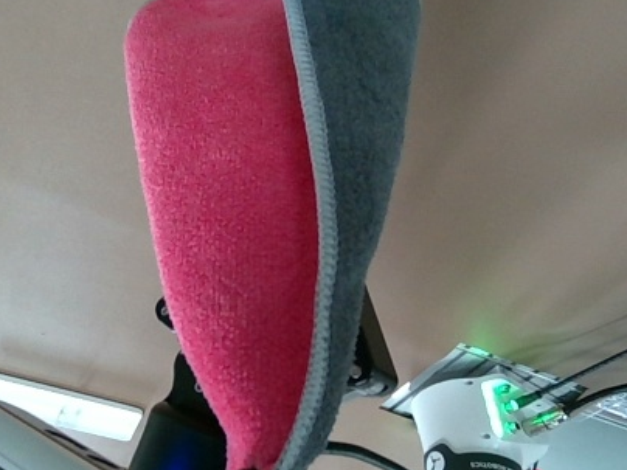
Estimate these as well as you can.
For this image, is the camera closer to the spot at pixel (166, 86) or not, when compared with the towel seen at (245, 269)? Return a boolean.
false
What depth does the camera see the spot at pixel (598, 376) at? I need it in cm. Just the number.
80.9
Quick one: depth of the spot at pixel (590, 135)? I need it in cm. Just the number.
54.7
